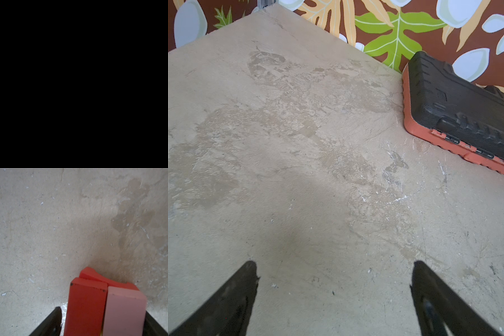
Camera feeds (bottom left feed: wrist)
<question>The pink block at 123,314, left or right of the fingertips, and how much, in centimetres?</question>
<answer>2.0 to the right</answer>
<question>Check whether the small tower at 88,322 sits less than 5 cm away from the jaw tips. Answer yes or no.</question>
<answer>yes</answer>
